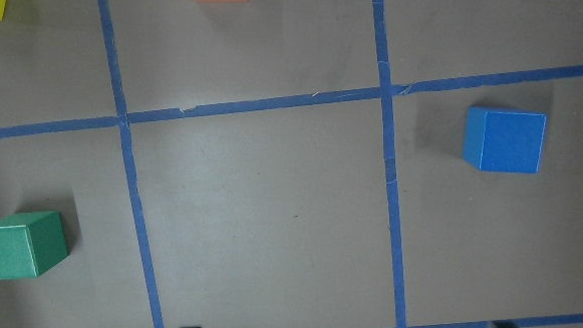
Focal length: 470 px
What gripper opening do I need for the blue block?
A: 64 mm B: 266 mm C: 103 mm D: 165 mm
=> A
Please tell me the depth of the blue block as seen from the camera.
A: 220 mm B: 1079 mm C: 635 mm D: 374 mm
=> D
